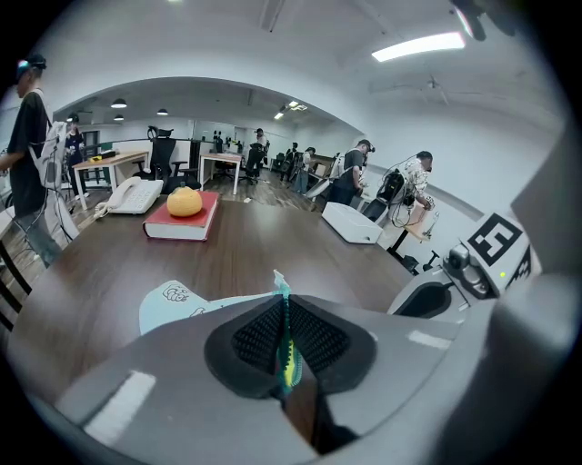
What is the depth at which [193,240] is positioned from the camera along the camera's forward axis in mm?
323

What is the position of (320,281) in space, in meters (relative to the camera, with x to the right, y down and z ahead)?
(0.086, 0.131, 0.325)

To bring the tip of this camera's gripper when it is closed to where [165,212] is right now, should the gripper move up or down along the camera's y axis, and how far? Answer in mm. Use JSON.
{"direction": "up", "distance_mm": 100}

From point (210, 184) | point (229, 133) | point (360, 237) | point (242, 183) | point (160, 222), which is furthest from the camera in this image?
point (229, 133)

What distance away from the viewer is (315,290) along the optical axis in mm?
295

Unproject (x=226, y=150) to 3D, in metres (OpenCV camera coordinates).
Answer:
(-1.899, -2.525, 3.800)

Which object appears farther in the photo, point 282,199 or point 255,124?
point 255,124

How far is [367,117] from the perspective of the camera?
2.426 meters

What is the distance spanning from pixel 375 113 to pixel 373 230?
3.826 metres

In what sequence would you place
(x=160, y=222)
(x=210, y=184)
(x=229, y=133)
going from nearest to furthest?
1. (x=160, y=222)
2. (x=210, y=184)
3. (x=229, y=133)

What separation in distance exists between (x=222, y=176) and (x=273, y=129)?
10.012 feet

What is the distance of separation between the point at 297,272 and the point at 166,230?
1.170 ft

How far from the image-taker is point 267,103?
4.269m

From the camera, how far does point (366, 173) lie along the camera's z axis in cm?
288.1

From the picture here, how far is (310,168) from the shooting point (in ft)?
14.453

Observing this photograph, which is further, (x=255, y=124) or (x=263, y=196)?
(x=255, y=124)

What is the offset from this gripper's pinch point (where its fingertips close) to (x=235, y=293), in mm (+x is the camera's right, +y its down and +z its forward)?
(-107, 72, 129)

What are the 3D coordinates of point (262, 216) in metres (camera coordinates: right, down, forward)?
(-0.099, -0.052, 0.553)

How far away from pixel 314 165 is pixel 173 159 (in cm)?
401.4

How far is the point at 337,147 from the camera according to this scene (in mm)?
3615

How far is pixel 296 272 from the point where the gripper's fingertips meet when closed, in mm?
230

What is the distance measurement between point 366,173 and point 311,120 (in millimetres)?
3632

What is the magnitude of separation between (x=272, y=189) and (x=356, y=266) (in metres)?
3.869

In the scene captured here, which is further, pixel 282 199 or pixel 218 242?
pixel 282 199

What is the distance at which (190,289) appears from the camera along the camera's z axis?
213 mm

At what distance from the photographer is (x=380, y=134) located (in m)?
2.389

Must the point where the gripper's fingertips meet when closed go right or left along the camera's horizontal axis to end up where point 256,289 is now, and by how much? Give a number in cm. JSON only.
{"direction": "left", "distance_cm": 6.8}
